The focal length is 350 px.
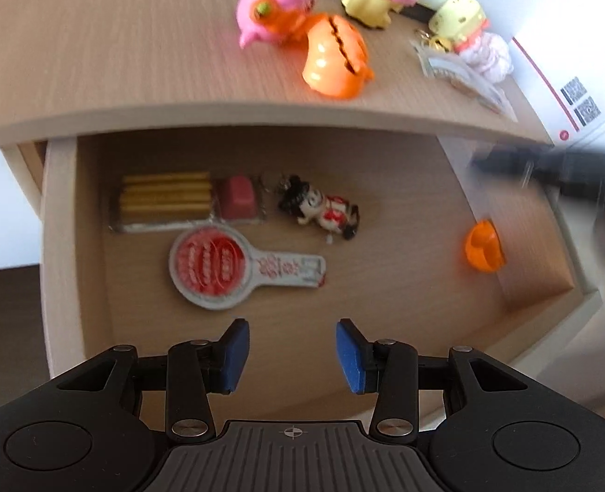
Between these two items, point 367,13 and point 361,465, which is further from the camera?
point 367,13

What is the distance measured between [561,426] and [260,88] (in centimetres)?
19.4

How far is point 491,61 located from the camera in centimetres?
28.6

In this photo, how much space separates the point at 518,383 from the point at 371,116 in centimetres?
18.0

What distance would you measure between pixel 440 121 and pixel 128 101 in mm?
207

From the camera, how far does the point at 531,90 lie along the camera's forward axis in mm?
304

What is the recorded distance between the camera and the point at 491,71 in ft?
0.947

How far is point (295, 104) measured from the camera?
0.182 meters

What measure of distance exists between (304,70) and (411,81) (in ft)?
0.312

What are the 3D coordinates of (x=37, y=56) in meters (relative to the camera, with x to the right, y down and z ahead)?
(-0.147, -0.107, 0.130)

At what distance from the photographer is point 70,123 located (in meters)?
0.135

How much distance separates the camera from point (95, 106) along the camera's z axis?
0.136m

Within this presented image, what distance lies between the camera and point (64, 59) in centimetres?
13.7

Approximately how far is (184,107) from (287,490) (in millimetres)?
166

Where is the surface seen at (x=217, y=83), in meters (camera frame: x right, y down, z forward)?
(-0.045, -0.086, 0.168)

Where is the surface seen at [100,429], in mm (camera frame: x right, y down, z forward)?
(-40, 36, 53)

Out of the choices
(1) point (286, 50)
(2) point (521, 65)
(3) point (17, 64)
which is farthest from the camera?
(2) point (521, 65)

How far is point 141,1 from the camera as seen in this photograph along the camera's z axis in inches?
6.70

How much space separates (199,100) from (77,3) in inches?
5.10

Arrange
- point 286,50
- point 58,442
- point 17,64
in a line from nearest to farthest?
point 58,442 < point 17,64 < point 286,50

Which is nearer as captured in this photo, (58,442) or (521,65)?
(58,442)

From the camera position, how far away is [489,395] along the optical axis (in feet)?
0.220
